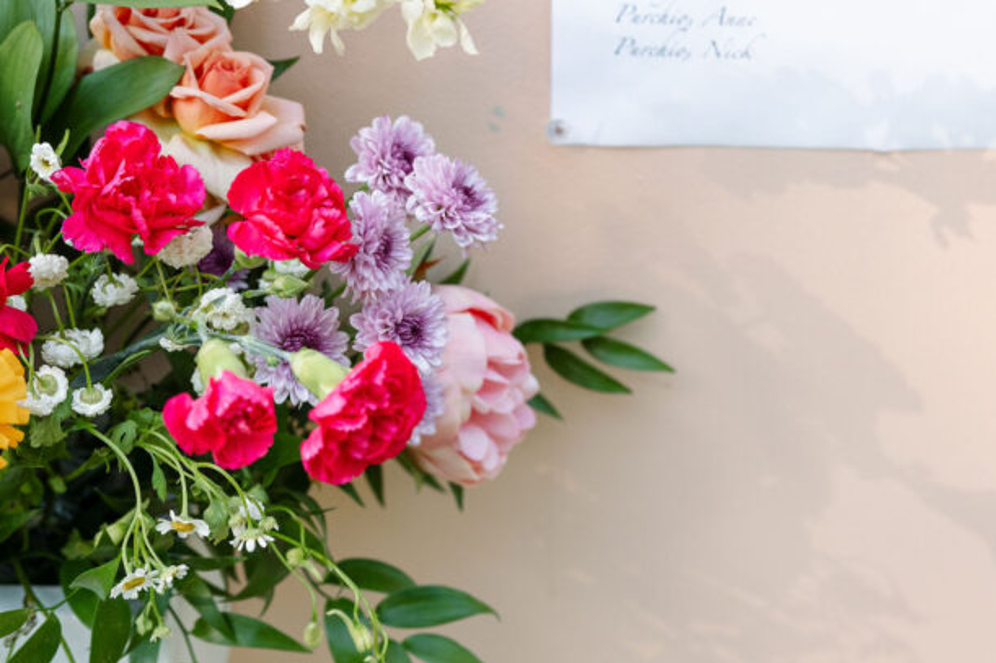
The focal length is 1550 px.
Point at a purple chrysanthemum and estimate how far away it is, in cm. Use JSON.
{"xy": [375, 245], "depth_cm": 56.9}
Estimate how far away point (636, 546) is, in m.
0.765
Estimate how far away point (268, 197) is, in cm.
53.1
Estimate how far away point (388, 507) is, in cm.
74.5
